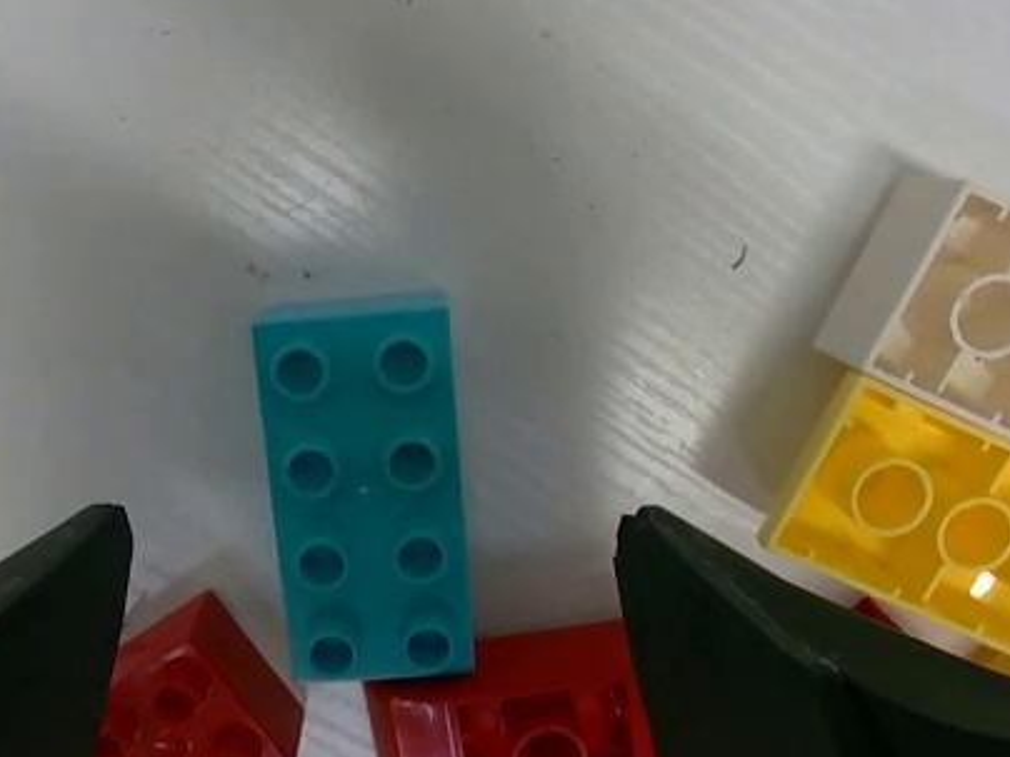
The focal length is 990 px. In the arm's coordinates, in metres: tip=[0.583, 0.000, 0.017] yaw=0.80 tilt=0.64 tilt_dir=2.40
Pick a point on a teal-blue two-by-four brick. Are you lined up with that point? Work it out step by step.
Teal-blue two-by-four brick: at (363, 485)
Going straight down, the gripper lands at: (371, 507)
Offset right in the image ≈ -0.002 m
Offset up in the image ≈ 0.004 m
Image right, in the arm's axes = (cos(yaw), sin(yaw)) = (cos(0.80), sin(0.80)) = (0.697, 0.717)
Image up, in the arm's axes = (-sin(yaw), cos(yaw)) = (-0.717, 0.697)
Move = offset right × image right + offset up × image up = -0.002 × (0.697, 0.717) + 0.004 × (-0.717, 0.697) = (-0.004, 0.001) m
New position = tip + move = (0.583, 0.000) + (-0.004, 0.001) = (0.579, 0.001) m
Distance to move = √((-0.004)² + 0.001²) = 0.004 m
Lined up (within 0.02 m)? 0.004 < 0.02, so yes
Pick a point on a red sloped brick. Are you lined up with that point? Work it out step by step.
Red sloped brick: at (521, 738)
Going straight down, the gripper lands at: (371, 507)
Offset right in the image ≈ 0.025 m
Offset up in the image ≈ -0.040 m
Image right, in the arm's axes = (cos(yaw), sin(yaw)) = (cos(0.80), sin(0.80)) = (0.697, 0.717)
Image up, in the arm's axes = (-sin(yaw), cos(yaw)) = (-0.717, 0.697)
Move = offset right × image right + offset up × image up = 0.025 × (0.697, 0.717) + (-0.040) × (-0.717, 0.697) = (0.046, -0.010) m
New position = tip + move = (0.583, 0.000) + (0.046, -0.010) = (0.629, -0.010) m
Distance to move = √(0.046² + (-0.010)²) = 0.047 m
Lined up (within 0.02 m)? 0.047 ≥ 0.02, so no
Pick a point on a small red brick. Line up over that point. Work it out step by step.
Small red brick: at (183, 715)
Going straight down, the gripper lands at: (371, 507)
Offset right in the image ≈ -0.034 m
Offset up in the image ≈ -0.040 m
Image right, in the arm's axes = (cos(yaw), sin(yaw)) = (cos(0.80), sin(0.80)) = (0.697, 0.717)
Image up, in the arm's axes = (-sin(yaw), cos(yaw)) = (-0.717, 0.697)
Move = offset right × image right + offset up × image up = -0.034 × (0.697, 0.717) + (-0.040) × (-0.717, 0.697) = (0.005, -0.052) m
New position = tip + move = (0.583, 0.000) + (0.005, -0.052) = (0.588, -0.052) m
Distance to move = √(0.005² + (-0.052)²) = 0.052 m
Lined up already (within 0.02 m)? 0.052 ≥ 0.02, so no
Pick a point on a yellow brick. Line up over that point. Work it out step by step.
Yellow brick: at (976, 535)
Going straight down, the gripper lands at: (371, 507)
Offset right in the image ≈ 0.098 m
Offset up in the image ≈ -0.005 m
Image right, in the arm's axes = (cos(yaw), sin(yaw)) = (cos(0.80), sin(0.80)) = (0.697, 0.717)
Image up, in the arm's axes = (-sin(yaw), cos(yaw)) = (-0.717, 0.697)
Move = offset right × image right + offset up × image up = 0.098 × (0.697, 0.717) + (-0.005) × (-0.717, 0.697) = (0.072, 0.067) m
New position = tip + move = (0.583, 0.000) + (0.072, 0.067) = (0.655, 0.067) m
Distance to move = √(0.072² + 0.067²) = 0.098 m
Lined up already (within 0.02 m)? 0.098 ≥ 0.02, so no
